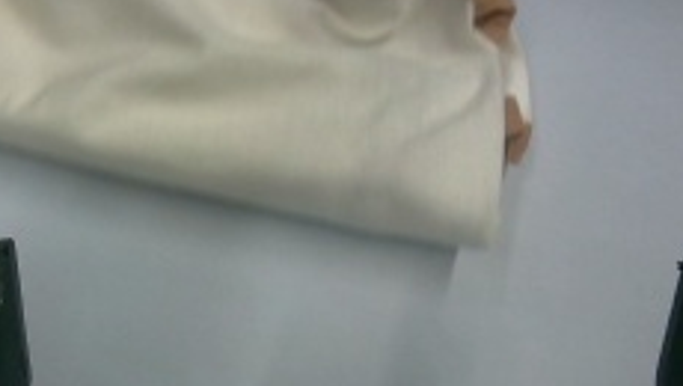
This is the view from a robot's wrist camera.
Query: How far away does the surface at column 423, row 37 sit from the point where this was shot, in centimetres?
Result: 20.4 cm.
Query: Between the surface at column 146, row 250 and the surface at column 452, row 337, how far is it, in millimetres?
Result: 83 mm.
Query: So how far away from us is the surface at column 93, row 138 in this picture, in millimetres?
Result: 178 mm.
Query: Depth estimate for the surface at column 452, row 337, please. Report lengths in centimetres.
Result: 16.4 cm.
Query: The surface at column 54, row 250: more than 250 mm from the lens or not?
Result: Nope.
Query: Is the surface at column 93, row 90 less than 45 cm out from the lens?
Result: Yep.
